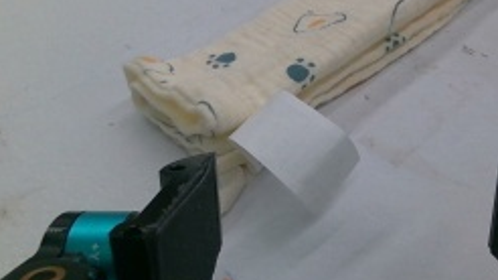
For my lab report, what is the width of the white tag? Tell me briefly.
Approximately 1.2 in.
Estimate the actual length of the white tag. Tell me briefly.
About 1.7 in, I think.
